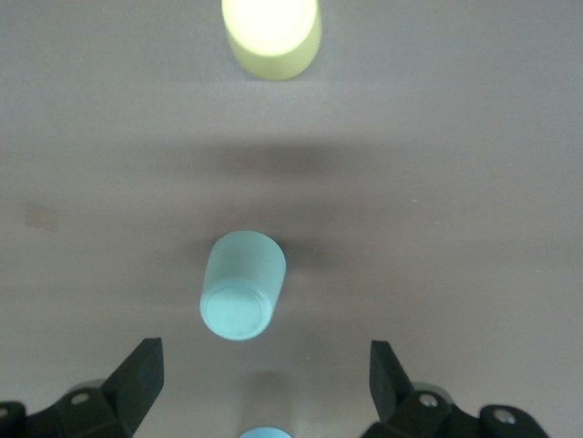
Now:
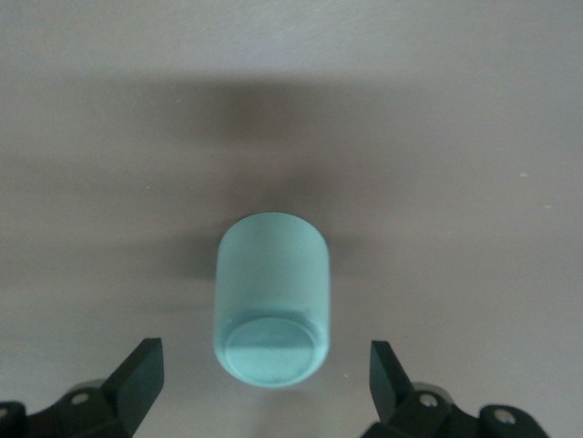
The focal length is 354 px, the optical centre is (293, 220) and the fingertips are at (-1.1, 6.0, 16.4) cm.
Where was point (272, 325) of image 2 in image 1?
[235, 294]
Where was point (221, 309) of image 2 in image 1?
[206, 287]
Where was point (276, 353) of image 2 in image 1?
[238, 313]
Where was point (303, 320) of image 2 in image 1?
[257, 293]
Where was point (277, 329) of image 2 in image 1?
[238, 296]
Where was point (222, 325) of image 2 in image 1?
[205, 294]
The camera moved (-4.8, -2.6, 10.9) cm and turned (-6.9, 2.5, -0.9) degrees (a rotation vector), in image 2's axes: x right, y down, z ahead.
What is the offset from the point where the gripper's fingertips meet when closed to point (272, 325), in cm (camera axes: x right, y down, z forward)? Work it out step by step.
In image 1: (235, 294)
Lens distortion: small
With the camera's turn undone = (235, 294) rotated by (6.9, -2.5, 0.9) degrees = (219, 250)
Disparity in y = 250 - 325 = -75 px
Pixels from centre = 250 - 220 = 30 px
Depth = (focal length · move down - pixels from centre · move ahead) / disparity = (354 · (-2.6) - 30 · 10.9) / (-75) = (-920.4 - 327) / (-75) = -1247.4 / (-75) = 16.6 cm
Right of the camera = (x - centre x) · depth / focal length = (272 - 293) · 16.6 / 354 = -1.0 cm
Down from the camera = (y - centre y) · depth / focal length = (325 - 220) · 16.6 / 354 = 4.9 cm
From the fingertips = (right, down, depth) - fingertips = (-1.0, 4.9, 16.6) - (-1.1, 6.0, 16.4) = (0.1, -1.1, 0.2) cm
Between the fingers? yes
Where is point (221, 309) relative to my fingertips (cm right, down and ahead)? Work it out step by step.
In image 1: (206, 287)
Lens distortion: small
With the camera's turn undone = (206, 287) rotated by (6.9, -2.5, 0.9) degrees = (190, 243)
Disparity in y = 243 - 309 = -66 px
Pixels from centre = 243 - 220 = 23 px
Depth = (focal length · move down - pixels from centre · move ahead) / disparity = (354 · (-2.6) - 23 · 10.9) / (-66) = (-920.4 - 250.7) / (-66) = -1171.1 / (-66) = 17.7 cm
Right of the camera = (x - centre x) · depth / focal length = (221 - 293) · 17.7 / 354 = -3.6 cm
Down from the camera = (y - centre y) · depth / focal length = (309 - 220) · 17.7 / 354 = 4.5 cm
From the fingertips = (right, down, depth) - fingertips = (-3.6, 4.5, 17.7) - (-1.1, 6.0, 16.4) = (-2.5, -1.5, 1.3) cm
Between the fingers? no
